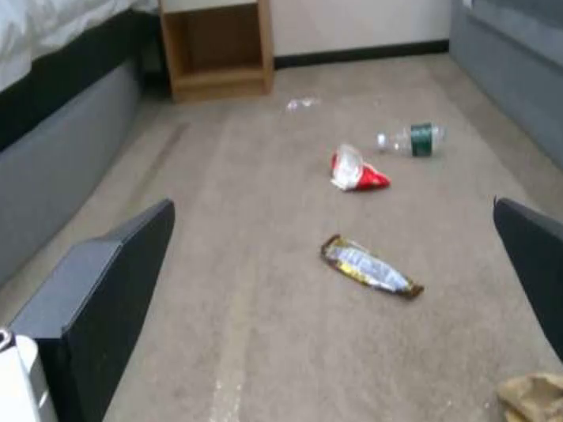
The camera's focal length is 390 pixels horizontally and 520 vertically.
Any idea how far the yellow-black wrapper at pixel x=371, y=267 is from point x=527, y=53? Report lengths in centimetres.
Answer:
70.0 cm
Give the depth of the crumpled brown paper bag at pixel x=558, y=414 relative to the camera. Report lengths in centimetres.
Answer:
43.3 cm
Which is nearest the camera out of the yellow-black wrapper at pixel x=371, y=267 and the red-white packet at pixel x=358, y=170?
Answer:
the yellow-black wrapper
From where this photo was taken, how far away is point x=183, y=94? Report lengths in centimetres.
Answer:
164.0 cm
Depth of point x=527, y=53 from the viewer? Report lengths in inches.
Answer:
39.4 in
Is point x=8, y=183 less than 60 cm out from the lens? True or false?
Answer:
false
